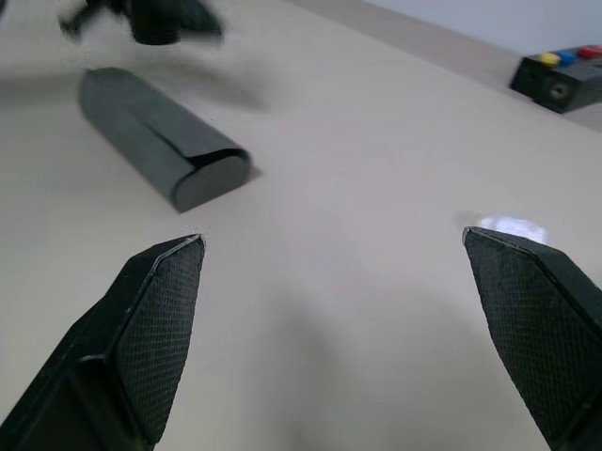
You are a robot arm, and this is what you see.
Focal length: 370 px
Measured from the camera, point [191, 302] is 9 centimeters away.
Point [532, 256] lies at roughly 7 centimeters from the camera.
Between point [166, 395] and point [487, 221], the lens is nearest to point [166, 395].
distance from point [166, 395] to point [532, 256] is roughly 8 centimeters
